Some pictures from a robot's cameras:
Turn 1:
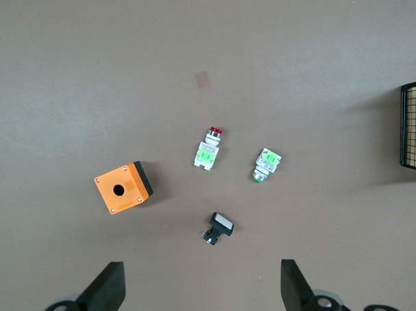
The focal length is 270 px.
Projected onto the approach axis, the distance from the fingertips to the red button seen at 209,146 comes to 14 inches.
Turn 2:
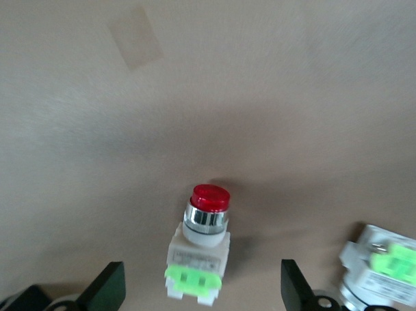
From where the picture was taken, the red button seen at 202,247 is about 6 inches away.
